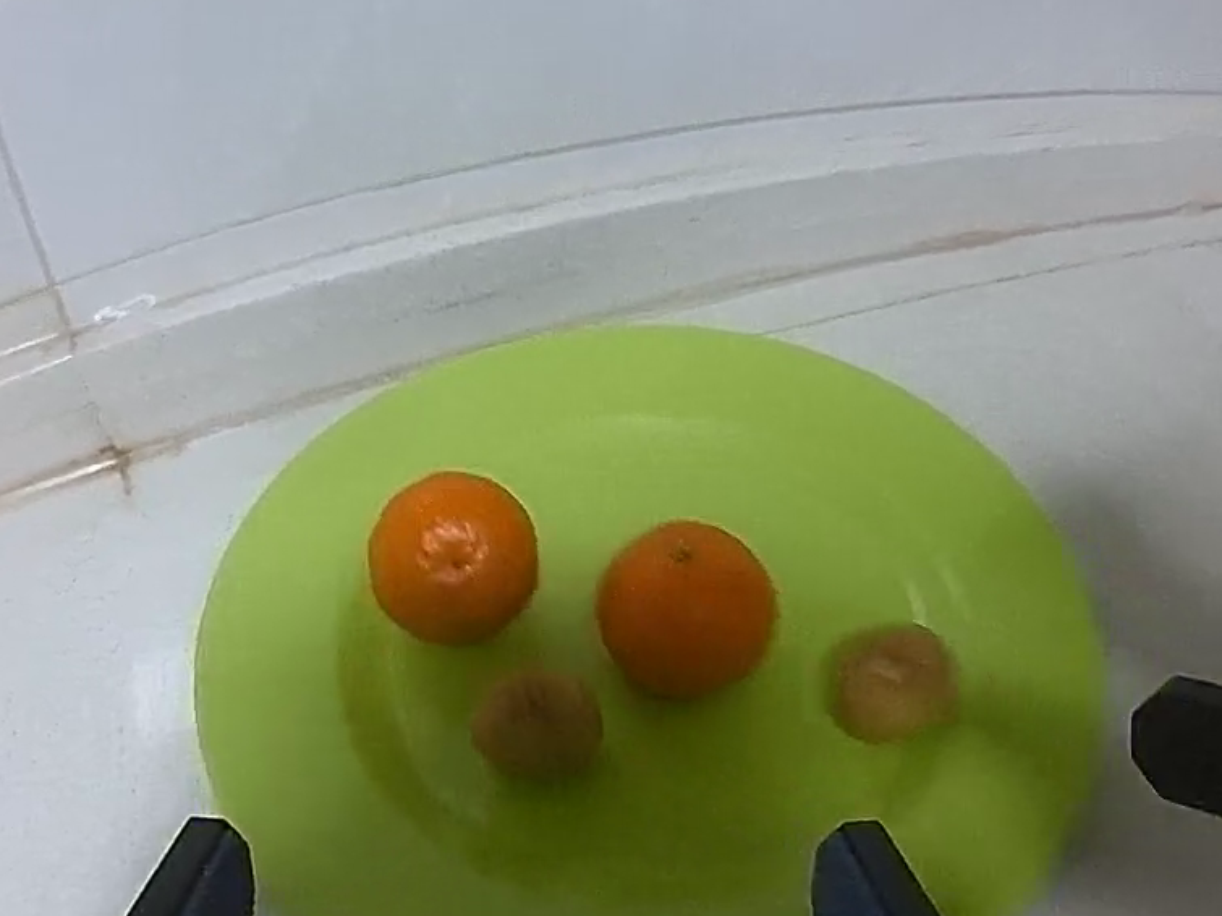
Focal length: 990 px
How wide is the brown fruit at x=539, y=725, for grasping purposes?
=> 2.7 cm
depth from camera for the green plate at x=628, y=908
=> The green plate at x=628, y=908 sits about 18.9 cm away.
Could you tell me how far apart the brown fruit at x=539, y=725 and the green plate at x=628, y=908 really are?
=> Close to 4.2 cm.
